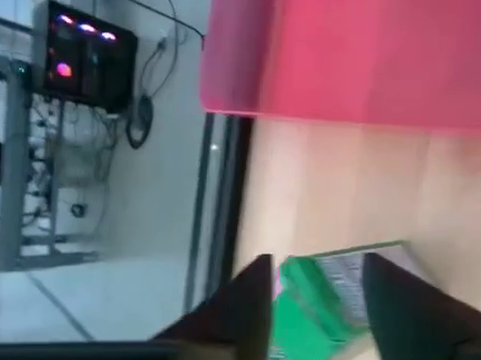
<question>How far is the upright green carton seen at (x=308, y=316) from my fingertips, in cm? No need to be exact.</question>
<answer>About 4 cm straight-line.</answer>
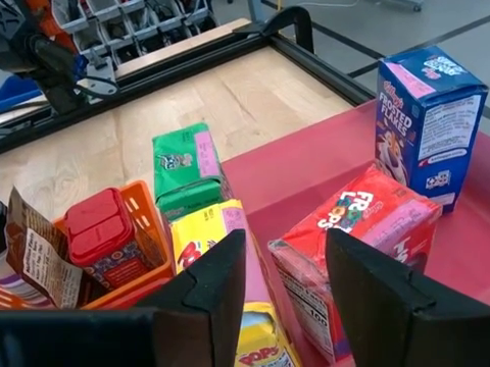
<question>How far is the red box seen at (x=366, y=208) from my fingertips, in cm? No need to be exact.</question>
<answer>About 6 cm straight-line.</answer>
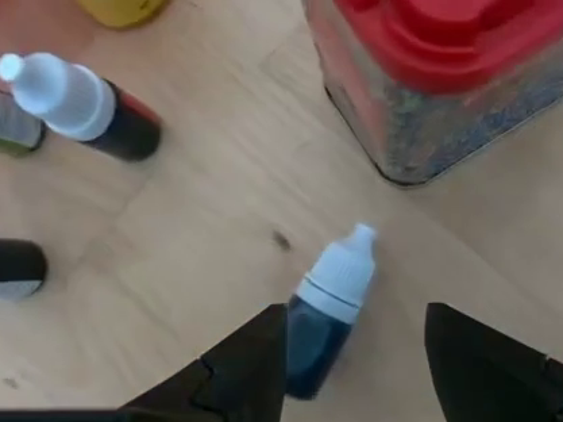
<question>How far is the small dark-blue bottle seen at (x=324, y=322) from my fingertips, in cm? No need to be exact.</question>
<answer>About 1 cm straight-line.</answer>
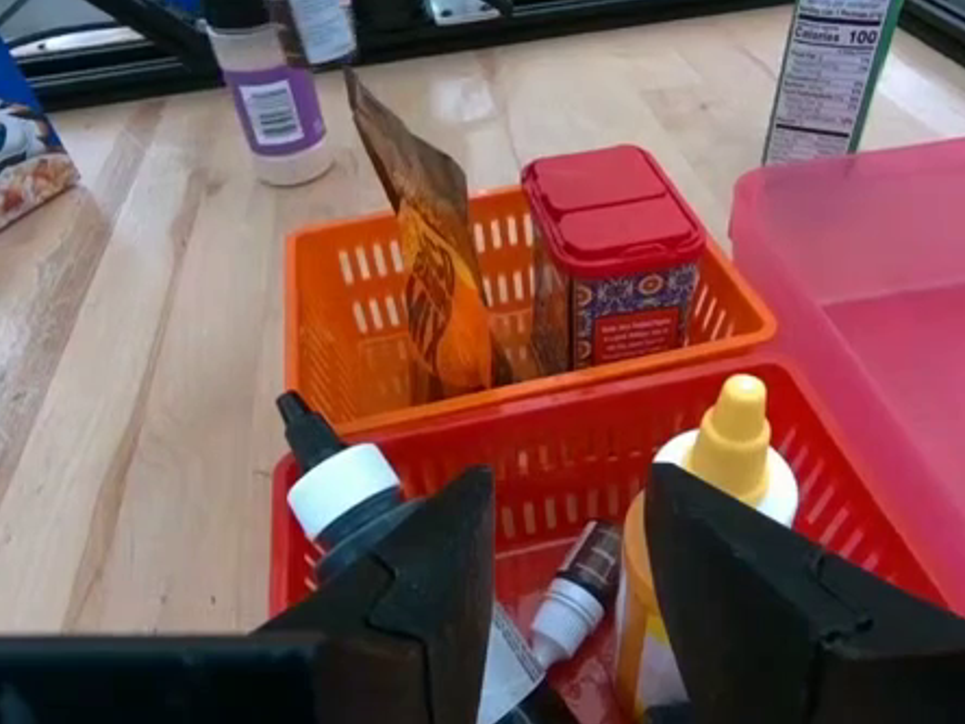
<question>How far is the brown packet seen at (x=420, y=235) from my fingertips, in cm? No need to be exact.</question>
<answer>About 11 cm straight-line.</answer>
